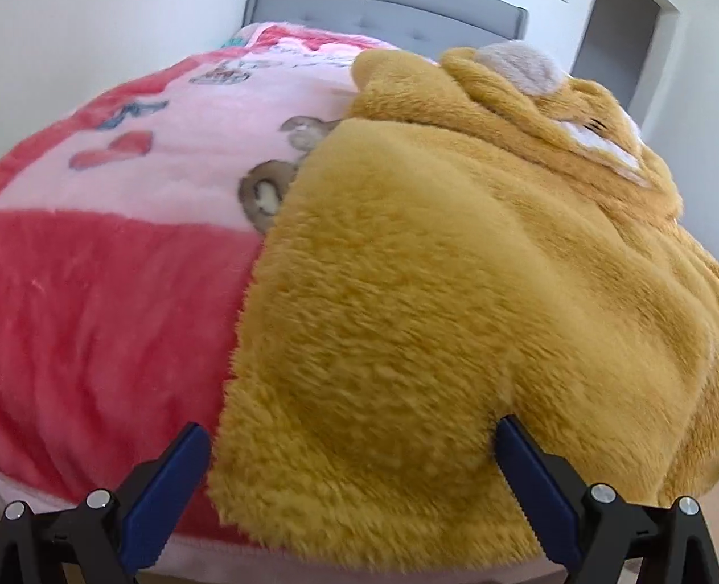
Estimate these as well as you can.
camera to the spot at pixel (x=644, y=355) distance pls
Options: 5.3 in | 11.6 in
5.3 in

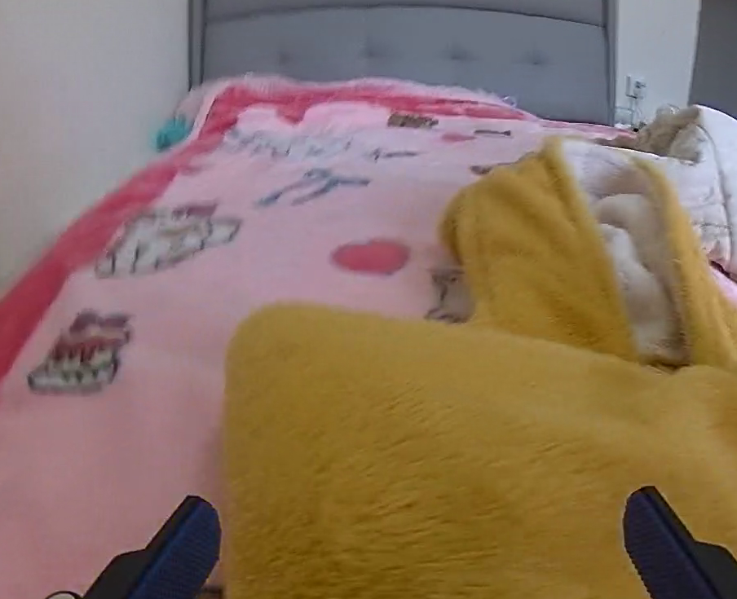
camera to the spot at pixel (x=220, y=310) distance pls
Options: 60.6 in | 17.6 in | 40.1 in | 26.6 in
17.6 in

